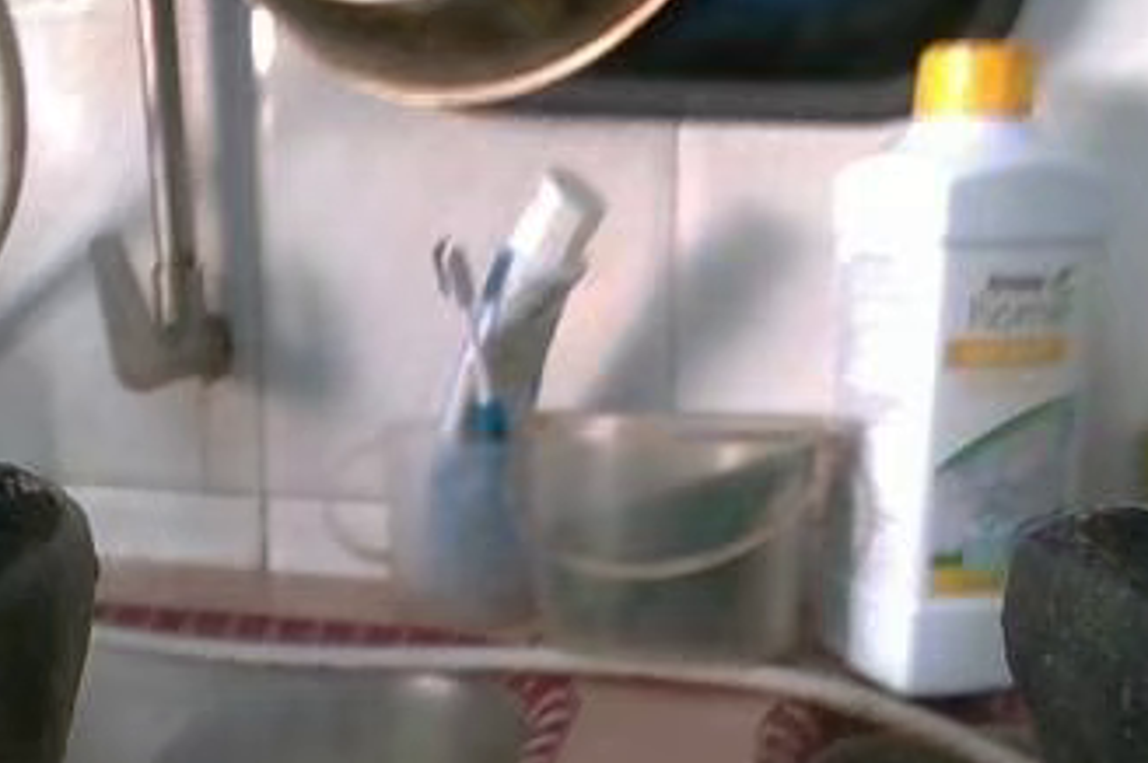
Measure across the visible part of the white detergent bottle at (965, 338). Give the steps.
Physical size ≈ 22.2 cm
Opposite edges: (957, 692), (973, 45)
Apparent size = sqrt((973 - 957)^2 + (692 - 45)^2) = 647 px
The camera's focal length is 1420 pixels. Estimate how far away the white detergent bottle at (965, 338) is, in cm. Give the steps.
Depth = focal length * physical size / apparent size = 1420 * 22.2 / 647 = 48.7 cm
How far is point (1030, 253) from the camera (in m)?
0.466
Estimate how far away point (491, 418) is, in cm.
55.8
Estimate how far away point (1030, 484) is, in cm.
48.4
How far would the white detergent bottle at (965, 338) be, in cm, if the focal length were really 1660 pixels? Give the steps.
Depth = focal length * physical size / apparent size = 1660 * 22.2 / 647 = 57.0 cm
